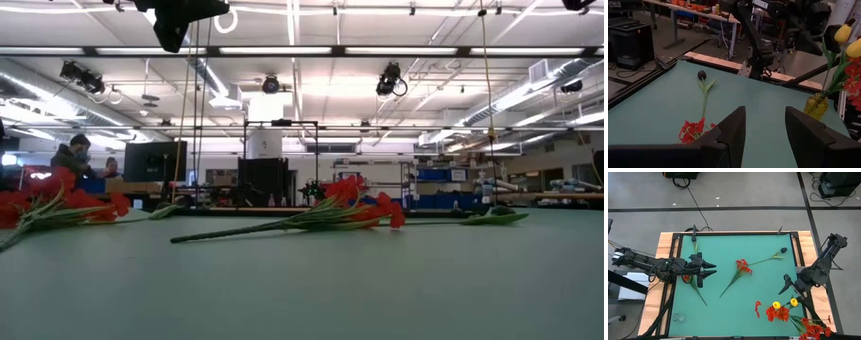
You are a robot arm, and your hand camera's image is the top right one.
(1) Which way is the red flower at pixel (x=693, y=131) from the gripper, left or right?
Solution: left
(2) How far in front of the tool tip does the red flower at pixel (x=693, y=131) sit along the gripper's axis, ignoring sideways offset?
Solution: roughly 20.6 cm
